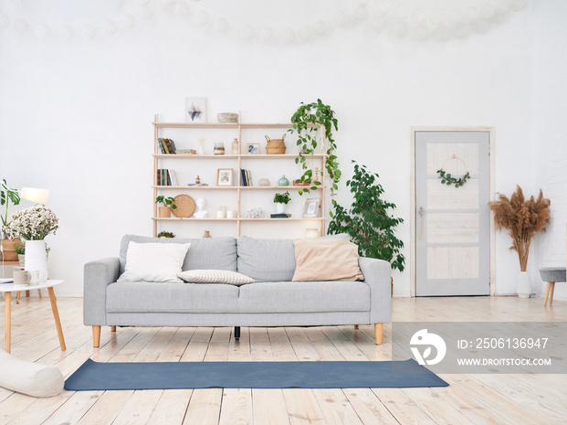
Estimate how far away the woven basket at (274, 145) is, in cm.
609.0
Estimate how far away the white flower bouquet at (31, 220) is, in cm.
361.9
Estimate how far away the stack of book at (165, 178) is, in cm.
609.0
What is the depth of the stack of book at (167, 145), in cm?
607.6
